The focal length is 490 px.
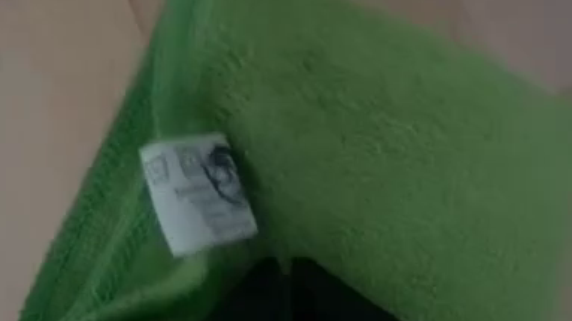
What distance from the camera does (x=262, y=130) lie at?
0.397 feet

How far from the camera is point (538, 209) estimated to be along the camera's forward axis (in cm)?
13.5

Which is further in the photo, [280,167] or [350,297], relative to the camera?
[280,167]

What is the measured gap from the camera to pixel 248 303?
3.08 inches

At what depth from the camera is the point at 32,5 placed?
15.7cm

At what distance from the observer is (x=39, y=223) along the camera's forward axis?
5.45 inches

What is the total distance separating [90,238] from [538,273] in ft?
0.381

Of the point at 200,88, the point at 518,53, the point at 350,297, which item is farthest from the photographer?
the point at 518,53

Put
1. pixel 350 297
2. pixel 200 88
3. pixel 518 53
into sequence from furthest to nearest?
pixel 518 53 > pixel 200 88 > pixel 350 297

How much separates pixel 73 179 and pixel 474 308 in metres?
0.118

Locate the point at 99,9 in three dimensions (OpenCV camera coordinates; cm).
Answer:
(-6.1, -4.9, 15.6)

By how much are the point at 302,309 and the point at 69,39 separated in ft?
0.387

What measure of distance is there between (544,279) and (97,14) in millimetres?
154

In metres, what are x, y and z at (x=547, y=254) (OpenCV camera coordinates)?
(0.070, 0.026, 0.133)

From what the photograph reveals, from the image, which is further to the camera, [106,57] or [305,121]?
[106,57]

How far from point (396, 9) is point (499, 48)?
0.106ft

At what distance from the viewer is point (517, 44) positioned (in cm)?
15.0

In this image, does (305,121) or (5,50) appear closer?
(305,121)

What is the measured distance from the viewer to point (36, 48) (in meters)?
0.153

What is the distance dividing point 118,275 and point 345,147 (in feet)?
0.208

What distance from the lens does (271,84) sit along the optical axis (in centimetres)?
12.4

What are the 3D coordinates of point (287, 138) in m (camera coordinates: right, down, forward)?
(0.000, -0.005, 0.122)

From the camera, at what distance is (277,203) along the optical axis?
11.8 centimetres
